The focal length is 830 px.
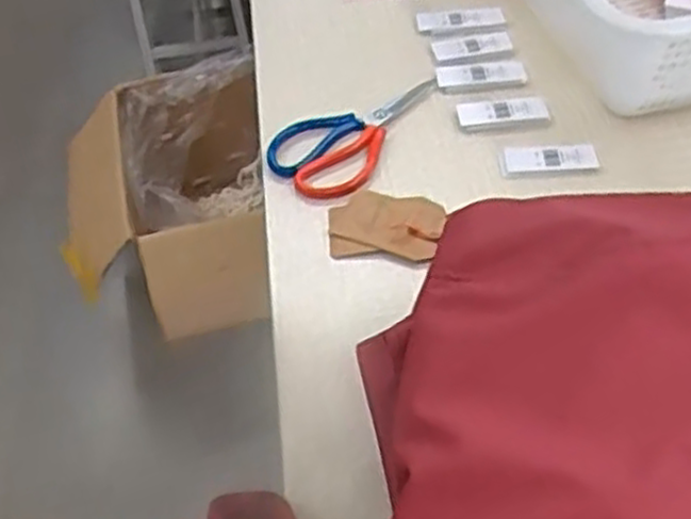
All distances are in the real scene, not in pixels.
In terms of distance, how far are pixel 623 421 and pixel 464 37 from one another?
1.864ft

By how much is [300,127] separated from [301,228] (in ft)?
0.381

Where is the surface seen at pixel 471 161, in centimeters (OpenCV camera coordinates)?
(11.4, -8.9, 75.4)

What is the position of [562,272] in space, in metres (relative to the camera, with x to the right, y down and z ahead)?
(0.118, 0.007, 0.450)

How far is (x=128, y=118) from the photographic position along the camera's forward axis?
158.5cm

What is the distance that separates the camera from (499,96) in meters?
0.806

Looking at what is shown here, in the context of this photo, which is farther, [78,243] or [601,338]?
[78,243]

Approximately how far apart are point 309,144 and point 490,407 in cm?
41.9

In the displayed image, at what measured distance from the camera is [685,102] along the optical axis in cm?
77.7

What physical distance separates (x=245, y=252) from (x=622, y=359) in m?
0.996

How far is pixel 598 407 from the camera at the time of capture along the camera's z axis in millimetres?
405

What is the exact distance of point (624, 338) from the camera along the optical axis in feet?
1.392

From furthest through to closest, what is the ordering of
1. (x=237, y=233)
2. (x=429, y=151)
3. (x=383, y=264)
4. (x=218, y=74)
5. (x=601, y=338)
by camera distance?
(x=218, y=74)
(x=237, y=233)
(x=429, y=151)
(x=383, y=264)
(x=601, y=338)

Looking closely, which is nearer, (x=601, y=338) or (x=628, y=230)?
(x=601, y=338)

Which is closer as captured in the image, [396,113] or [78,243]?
[396,113]

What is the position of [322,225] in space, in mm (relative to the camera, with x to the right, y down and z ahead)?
(-20, -30, 729)

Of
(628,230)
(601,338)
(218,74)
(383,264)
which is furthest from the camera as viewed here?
(218,74)

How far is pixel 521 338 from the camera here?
43.4 cm

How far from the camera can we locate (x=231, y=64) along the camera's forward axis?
156.4cm

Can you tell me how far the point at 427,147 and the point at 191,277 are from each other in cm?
71.2

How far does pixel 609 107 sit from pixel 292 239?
32.7 centimetres

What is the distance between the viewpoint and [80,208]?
5.314ft

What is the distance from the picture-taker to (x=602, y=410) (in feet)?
1.326
